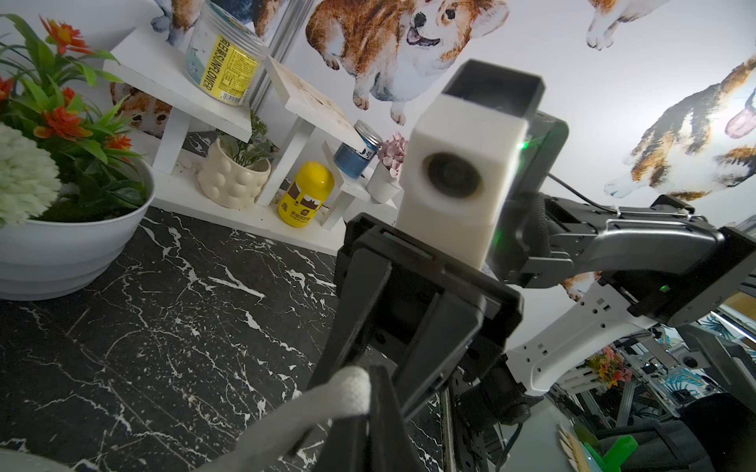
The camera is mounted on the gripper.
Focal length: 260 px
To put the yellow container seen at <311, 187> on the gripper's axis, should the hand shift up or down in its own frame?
Down.
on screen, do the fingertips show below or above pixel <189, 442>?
Above.
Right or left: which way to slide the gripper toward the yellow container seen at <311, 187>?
left
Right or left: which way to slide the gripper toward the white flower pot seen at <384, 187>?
right
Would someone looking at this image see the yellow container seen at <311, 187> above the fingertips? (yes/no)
Yes.
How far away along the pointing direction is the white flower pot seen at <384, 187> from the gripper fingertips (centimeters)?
Approx. 41.9 cm.
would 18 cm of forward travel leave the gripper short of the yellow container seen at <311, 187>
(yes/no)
yes
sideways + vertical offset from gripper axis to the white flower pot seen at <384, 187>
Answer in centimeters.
2.8 cm to the right, 7.0 cm down.
